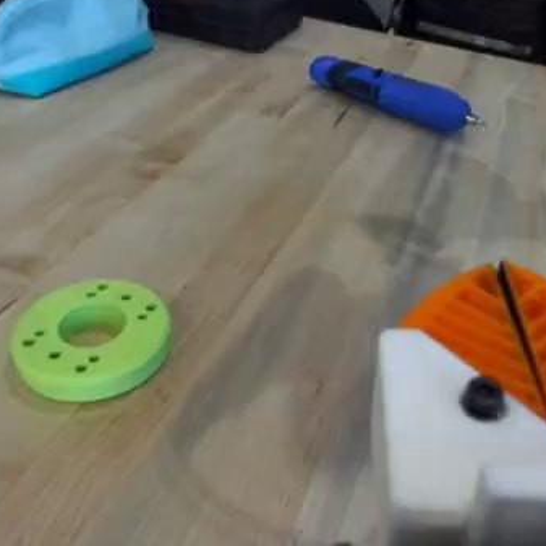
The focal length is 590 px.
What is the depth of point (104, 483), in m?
0.294
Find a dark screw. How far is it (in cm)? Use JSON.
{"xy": [482, 400], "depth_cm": 10.9}
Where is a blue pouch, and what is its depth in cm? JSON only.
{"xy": [68, 26], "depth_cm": 64.7}
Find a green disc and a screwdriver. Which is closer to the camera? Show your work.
Green disc: pixel (89, 344), depth ~ 35.9 cm
Screwdriver: pixel (410, 99), depth ~ 65.1 cm
Comparison: 35.9 < 65.1
Closer to the camera: green disc
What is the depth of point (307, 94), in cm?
70.8
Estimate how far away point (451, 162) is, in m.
0.612
